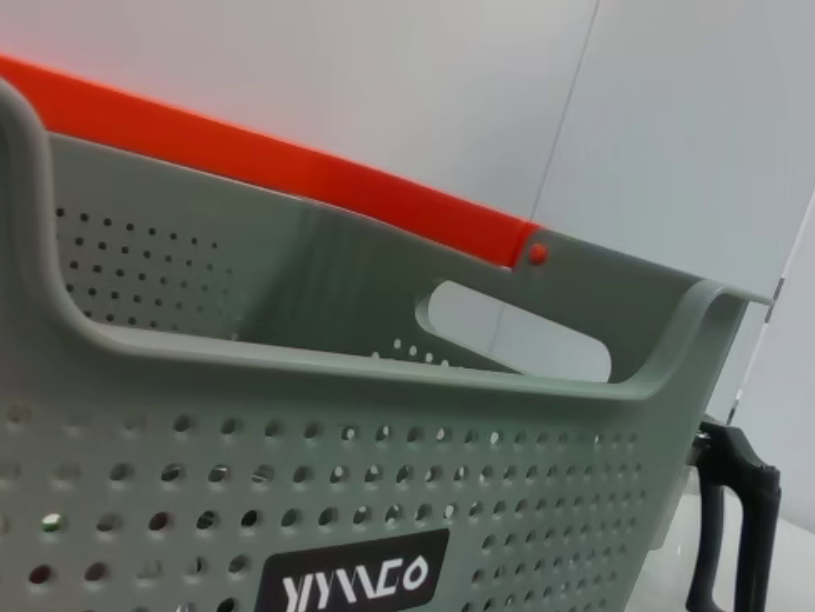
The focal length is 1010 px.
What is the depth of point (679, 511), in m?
0.590
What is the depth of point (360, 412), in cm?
22.3
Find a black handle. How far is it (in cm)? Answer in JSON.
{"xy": [727, 462], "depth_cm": 53.5}
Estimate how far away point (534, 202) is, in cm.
63.8
